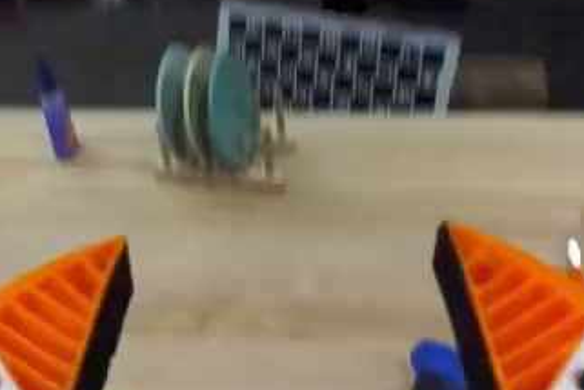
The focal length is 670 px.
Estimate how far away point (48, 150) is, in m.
0.711
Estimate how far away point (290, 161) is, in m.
0.677
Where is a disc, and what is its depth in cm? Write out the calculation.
Position in the image: (233, 121)
Edge pixels: (233, 57), (233, 170)
Size in the image = 170 - 57 = 113 px
Physical size ≈ 10.5 cm
Depth = focal length × physical size / size in the image = 670 × 10.5 / 113 = 62.3 cm
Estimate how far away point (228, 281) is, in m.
0.555
